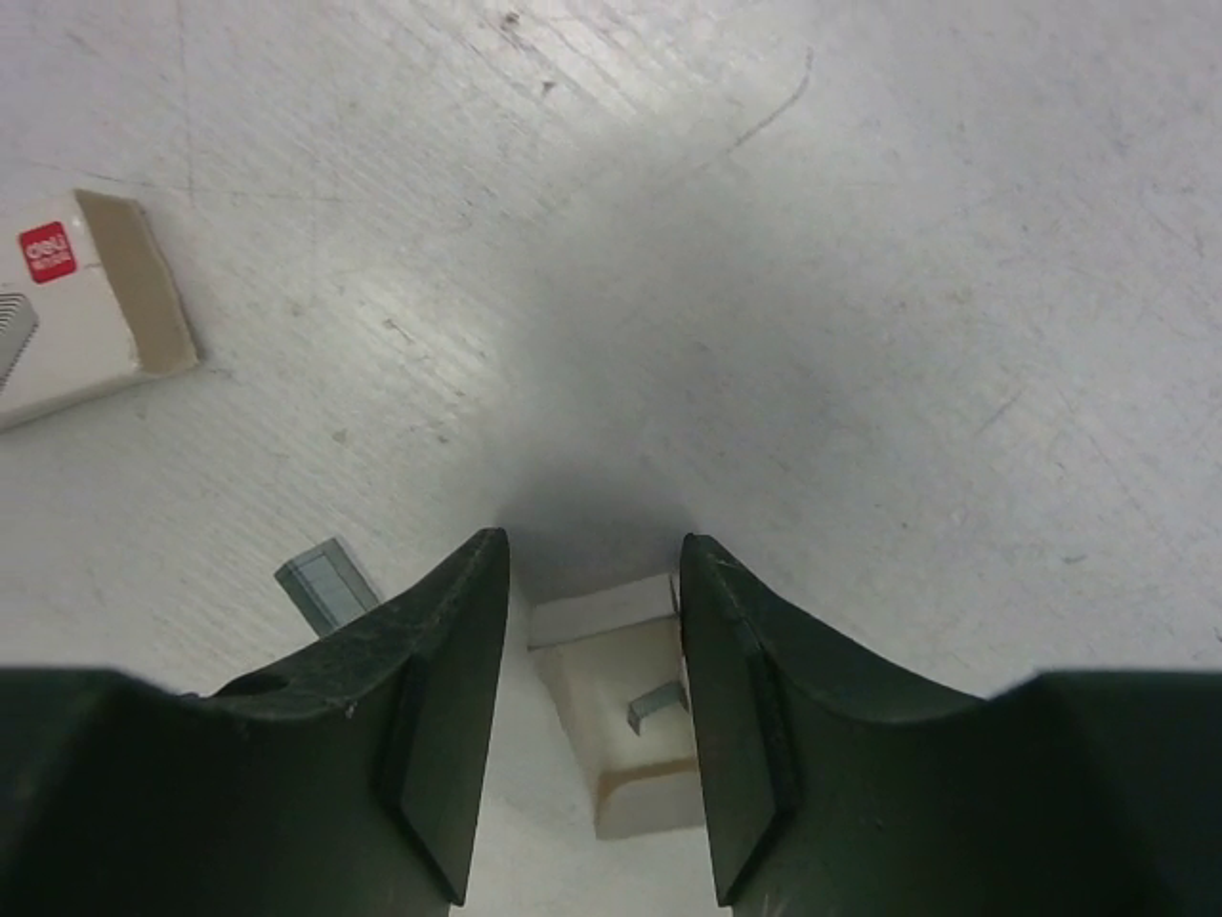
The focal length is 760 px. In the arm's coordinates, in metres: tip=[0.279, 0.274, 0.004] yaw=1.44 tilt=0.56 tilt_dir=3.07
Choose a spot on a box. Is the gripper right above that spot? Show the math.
Box: at (90, 314)
Where the gripper would land: (592, 547)
Error right in the image ≈ -0.082 m
Error up in the image ≈ 0.048 m
Image right, in the arm's axes = (cos(yaw), sin(yaw)) = (cos(1.44), sin(1.44)) = (0.130, 0.991)
Image up, in the arm's axes = (-sin(yaw), cos(yaw)) = (-0.991, 0.130)
Move = error right * image right + error up * image up = -0.082 * (0.130, 0.991) + 0.048 * (-0.991, 0.130) = (-0.058, -0.075) m
Target = tip + move = (0.279, 0.274) + (-0.058, -0.075) = (0.221, 0.199) m
Length of the move = sqrt((-0.058)^2 + (-0.075)^2) = 0.095 m
Lined up (within 0.02 m)? 0.095 >= 0.02, so no
